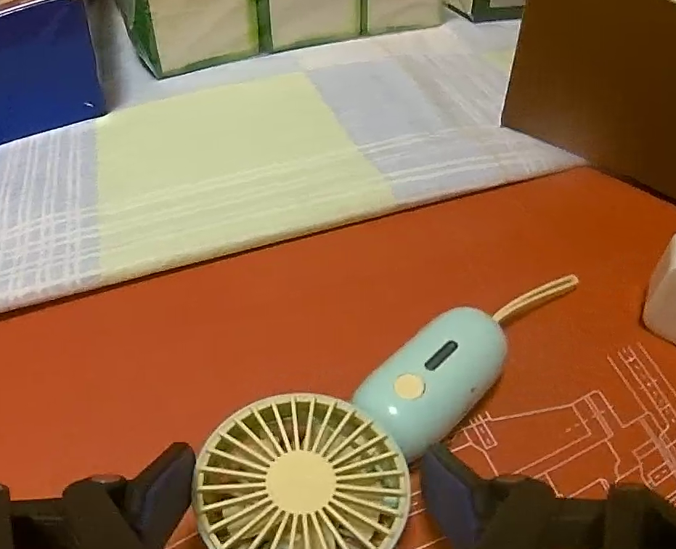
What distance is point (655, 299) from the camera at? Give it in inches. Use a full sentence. Point (655, 299) is at a depth of 8.4 in.
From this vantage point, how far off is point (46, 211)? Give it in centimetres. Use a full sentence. Point (46, 211) has a depth from the camera of 25.7 cm.
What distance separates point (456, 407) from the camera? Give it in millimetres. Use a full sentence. Point (456, 407) is at a depth of 171 mm.
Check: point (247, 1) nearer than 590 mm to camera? Yes.
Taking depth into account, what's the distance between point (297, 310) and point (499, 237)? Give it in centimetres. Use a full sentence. Point (499, 237) lies at a distance from point (297, 310) of about 10.9 cm.
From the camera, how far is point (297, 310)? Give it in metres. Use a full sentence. In this image, the depth of point (297, 310) is roughly 0.226 m.
